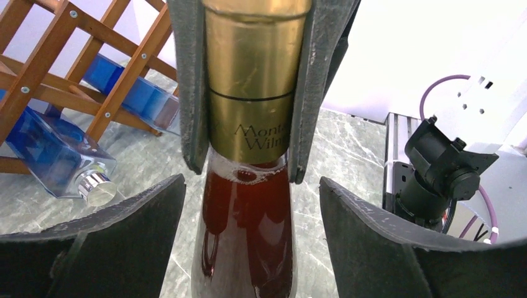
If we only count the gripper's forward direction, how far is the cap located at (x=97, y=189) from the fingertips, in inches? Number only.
2.9
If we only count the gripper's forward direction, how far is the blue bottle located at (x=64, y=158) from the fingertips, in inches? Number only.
4.1
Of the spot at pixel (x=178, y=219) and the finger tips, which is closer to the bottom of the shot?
The spot at pixel (x=178, y=219)
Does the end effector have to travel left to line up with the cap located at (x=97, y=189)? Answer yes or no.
Yes
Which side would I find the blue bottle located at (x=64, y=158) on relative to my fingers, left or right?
left
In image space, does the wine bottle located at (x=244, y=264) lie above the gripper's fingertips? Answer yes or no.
No
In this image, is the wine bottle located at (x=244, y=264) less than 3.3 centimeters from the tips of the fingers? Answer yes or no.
No
